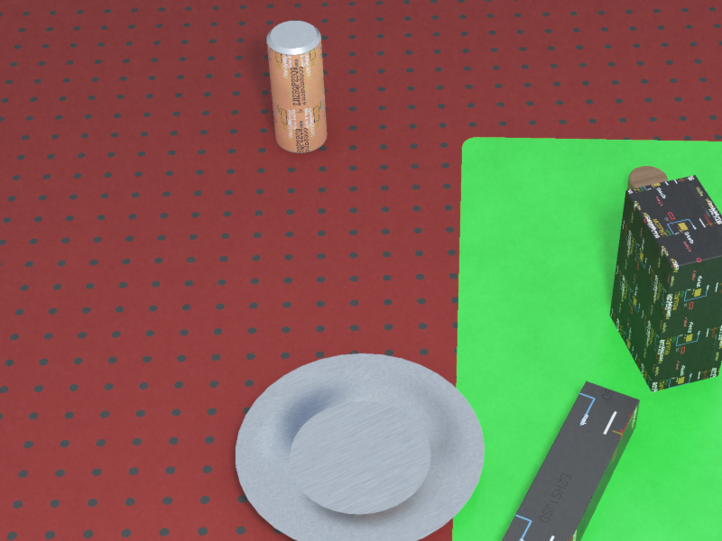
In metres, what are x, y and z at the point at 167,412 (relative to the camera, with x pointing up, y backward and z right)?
(-0.124, -1.316, -0.168)

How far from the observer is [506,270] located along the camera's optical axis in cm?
142.2

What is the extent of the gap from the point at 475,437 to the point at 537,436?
2.23 inches

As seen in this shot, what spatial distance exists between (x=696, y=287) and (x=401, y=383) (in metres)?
0.27

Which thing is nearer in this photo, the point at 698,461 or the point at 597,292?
the point at 698,461

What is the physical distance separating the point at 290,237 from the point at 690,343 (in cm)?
40.4

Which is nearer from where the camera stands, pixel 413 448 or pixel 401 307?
pixel 413 448

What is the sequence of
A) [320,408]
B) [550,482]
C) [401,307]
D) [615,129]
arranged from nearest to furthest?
[550,482]
[320,408]
[401,307]
[615,129]

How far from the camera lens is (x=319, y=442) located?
1283mm

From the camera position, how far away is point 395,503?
1.24m

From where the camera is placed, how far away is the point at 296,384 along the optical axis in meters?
1.32

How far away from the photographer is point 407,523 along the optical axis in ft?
3.98

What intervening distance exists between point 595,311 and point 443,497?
25.8 cm

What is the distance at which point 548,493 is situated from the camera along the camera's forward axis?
119.7cm

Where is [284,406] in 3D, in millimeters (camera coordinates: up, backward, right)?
(-117, -1302, -66)

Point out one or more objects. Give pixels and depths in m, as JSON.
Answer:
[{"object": "box", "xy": [670, 282], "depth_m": 1.214}, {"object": "plate", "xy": [359, 451], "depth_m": 1.275}]

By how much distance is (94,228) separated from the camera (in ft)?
4.86

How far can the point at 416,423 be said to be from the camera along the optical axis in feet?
4.24
